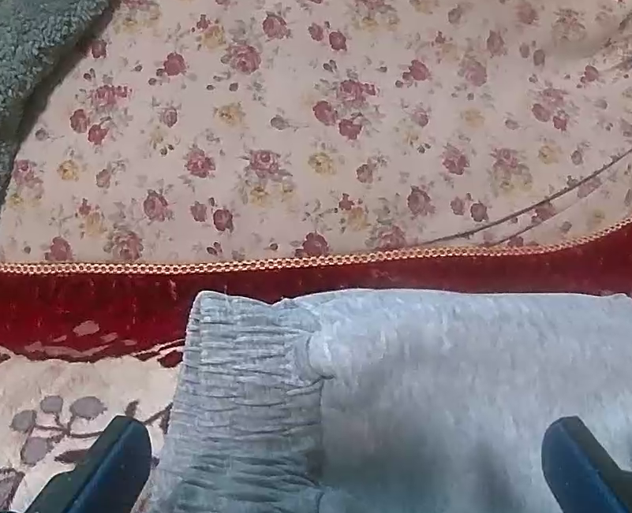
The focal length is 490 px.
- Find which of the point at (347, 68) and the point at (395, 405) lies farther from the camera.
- The point at (347, 68)
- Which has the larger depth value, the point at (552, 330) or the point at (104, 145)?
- The point at (104, 145)
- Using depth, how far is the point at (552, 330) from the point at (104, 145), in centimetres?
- 43.6 cm
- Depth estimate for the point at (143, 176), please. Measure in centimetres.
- 45.4 cm
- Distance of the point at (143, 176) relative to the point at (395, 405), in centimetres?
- 36.8 cm
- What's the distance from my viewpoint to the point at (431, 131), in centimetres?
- 49.1 cm
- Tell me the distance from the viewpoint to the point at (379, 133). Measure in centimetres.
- 48.4 cm
